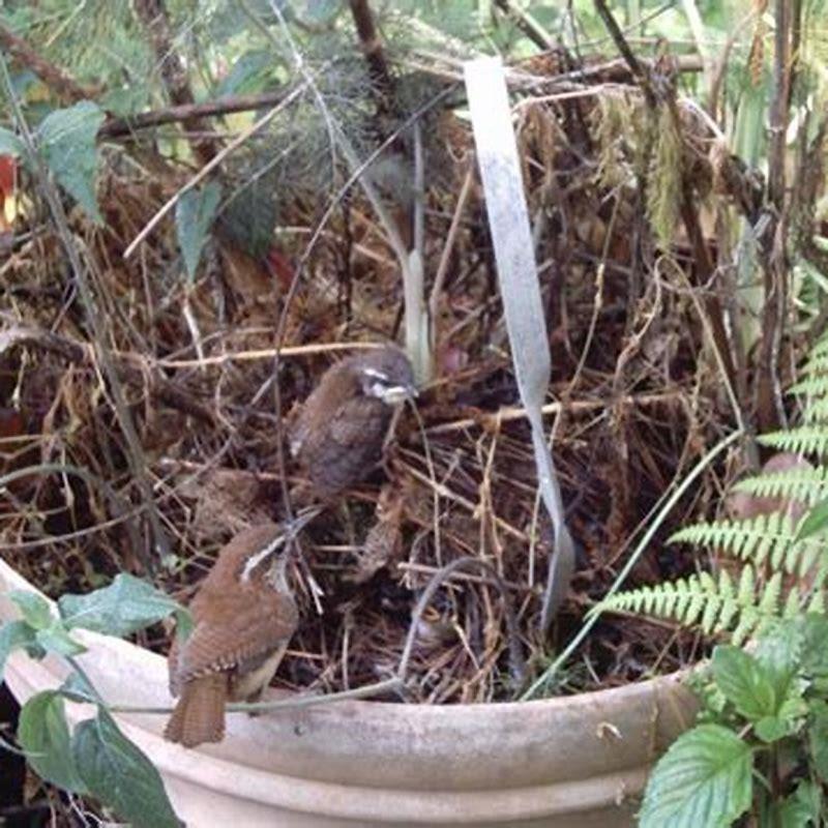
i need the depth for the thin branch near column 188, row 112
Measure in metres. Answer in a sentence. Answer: From the viewpoint of this photo, the thin branch near column 188, row 112 is 1.50 meters away.
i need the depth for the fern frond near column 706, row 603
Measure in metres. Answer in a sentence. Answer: From the viewpoint of this photo, the fern frond near column 706, row 603 is 1.37 meters away.
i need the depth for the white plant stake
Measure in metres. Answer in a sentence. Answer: From the viewpoint of this photo, the white plant stake is 1.31 meters away.
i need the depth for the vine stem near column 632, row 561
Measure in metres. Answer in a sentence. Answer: From the viewpoint of this photo, the vine stem near column 632, row 561 is 1.41 meters away.
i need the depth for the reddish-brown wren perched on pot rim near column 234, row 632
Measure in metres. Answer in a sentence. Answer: From the viewpoint of this photo, the reddish-brown wren perched on pot rim near column 234, row 632 is 1.34 meters away.
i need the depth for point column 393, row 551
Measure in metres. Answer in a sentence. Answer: From the viewpoint of this photo, point column 393, row 551 is 1.46 meters away.
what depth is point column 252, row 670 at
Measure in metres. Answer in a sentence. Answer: Along the camera's viewing axis, point column 252, row 670 is 1.34 meters out.
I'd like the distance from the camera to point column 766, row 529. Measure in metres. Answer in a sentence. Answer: Point column 766, row 529 has a depth from the camera of 1.38 meters.
